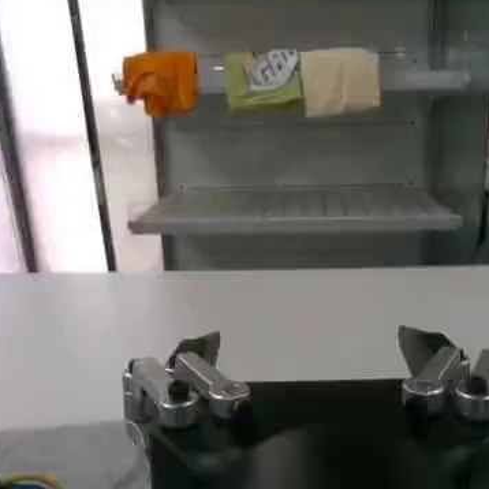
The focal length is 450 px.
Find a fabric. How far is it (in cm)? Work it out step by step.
Location: (340, 70)
Opposite edges: (303, 85), (378, 78)
Apparent size = √((378 - 303)² + (85 - 78)²) = 75 px
Real size ≈ 18.5 cm
Distance from the camera = focal length · real size / apparent size = 450 · 18.5 / 75 = 111.0 cm
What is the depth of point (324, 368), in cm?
43.9
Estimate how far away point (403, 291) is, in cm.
60.8
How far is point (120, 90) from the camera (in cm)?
114.6
